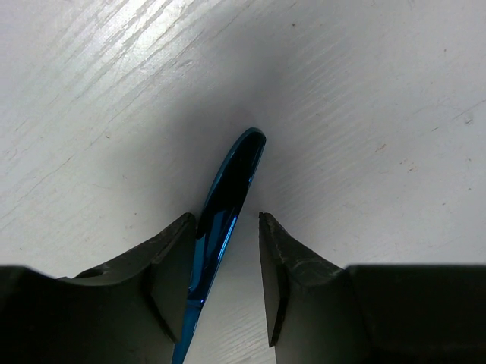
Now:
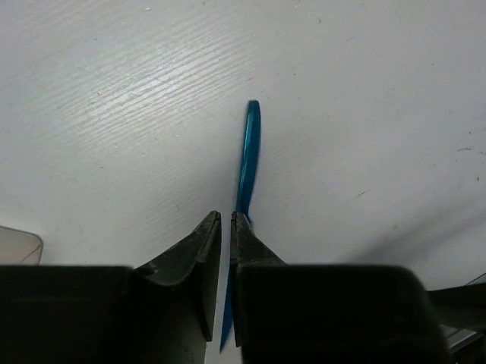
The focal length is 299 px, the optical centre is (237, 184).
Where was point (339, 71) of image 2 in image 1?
out of view
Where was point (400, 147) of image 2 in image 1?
out of view
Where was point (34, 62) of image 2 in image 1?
[28, 191]
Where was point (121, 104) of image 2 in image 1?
hidden
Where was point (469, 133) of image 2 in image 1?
out of view
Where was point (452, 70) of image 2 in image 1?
out of view
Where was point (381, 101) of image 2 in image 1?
out of view
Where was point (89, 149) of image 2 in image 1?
hidden
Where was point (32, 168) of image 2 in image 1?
hidden
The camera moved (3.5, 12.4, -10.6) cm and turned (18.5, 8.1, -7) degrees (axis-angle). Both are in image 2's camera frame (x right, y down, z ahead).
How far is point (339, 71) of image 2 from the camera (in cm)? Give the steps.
In image 1: out of view, so can't triangulate
Depth ≈ 25.9 cm
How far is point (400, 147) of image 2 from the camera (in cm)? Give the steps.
In image 1: out of view, so can't triangulate
Depth ≈ 28.0 cm
